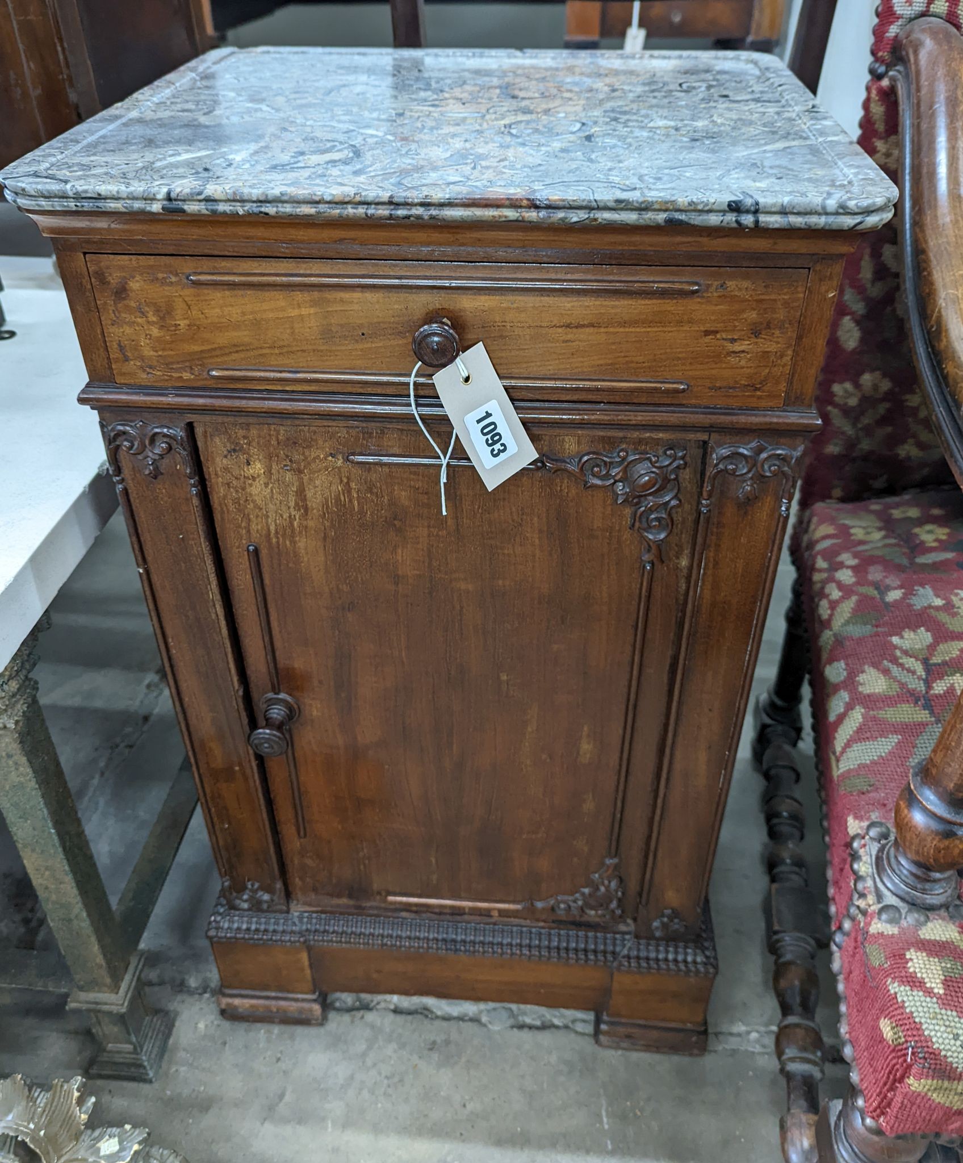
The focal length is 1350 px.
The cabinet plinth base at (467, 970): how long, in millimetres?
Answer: 381 millimetres
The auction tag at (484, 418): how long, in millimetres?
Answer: 72 millimetres
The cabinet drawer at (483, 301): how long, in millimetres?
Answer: 375 millimetres
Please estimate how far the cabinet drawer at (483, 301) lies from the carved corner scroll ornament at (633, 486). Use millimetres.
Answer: 141 millimetres
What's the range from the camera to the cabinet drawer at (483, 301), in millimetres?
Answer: 724 millimetres
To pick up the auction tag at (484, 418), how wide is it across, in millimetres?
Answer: 35 millimetres
